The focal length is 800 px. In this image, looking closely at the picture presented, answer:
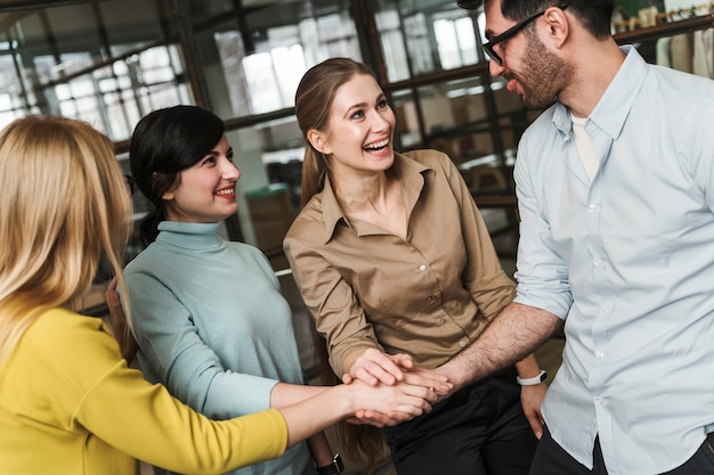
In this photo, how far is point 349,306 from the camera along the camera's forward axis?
2018mm

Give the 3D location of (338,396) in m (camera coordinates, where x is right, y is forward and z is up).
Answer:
(-0.04, 1.75, -0.35)

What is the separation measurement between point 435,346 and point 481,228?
343 millimetres

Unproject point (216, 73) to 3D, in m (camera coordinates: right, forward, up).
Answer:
(-0.53, 3.01, 0.61)

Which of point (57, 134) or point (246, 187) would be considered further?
point (246, 187)

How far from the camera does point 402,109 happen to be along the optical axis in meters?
3.53

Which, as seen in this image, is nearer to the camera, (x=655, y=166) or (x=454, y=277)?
(x=655, y=166)

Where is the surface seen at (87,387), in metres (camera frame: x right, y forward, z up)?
(-0.44, 1.32, -0.25)

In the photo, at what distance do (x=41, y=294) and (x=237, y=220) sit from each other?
1.70m

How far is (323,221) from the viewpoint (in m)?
2.08

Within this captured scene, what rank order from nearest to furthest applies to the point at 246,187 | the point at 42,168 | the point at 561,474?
the point at 42,168, the point at 561,474, the point at 246,187

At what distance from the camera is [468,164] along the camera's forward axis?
144 inches

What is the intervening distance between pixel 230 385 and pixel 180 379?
114 mm

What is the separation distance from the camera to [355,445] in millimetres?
2426

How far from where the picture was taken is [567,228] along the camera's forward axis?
5.63 ft

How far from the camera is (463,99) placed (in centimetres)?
342

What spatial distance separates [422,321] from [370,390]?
12.6 inches

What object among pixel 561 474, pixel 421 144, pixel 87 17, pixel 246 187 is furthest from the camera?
pixel 421 144

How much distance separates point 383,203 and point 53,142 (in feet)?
3.17

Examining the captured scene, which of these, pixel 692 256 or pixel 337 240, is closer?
pixel 692 256

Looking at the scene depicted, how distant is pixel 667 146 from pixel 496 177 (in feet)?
6.24

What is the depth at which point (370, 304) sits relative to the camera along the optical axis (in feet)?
6.68

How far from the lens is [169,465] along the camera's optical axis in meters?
1.43
